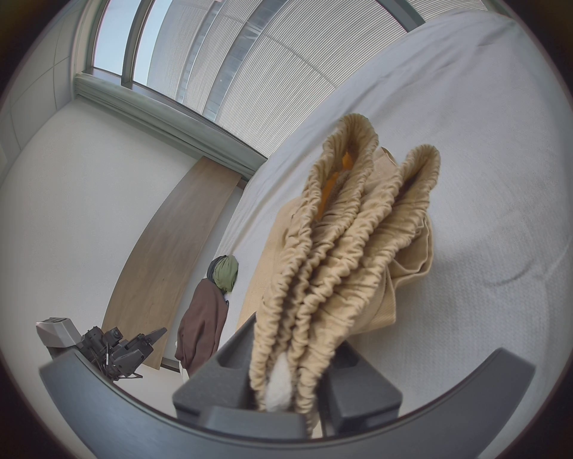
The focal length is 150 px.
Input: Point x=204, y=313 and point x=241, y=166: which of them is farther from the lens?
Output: point x=241, y=166
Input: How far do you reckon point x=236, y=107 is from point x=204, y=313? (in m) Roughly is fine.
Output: 1.25
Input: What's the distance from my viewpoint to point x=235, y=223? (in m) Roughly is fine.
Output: 0.80
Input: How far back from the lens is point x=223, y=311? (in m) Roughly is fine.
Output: 0.35
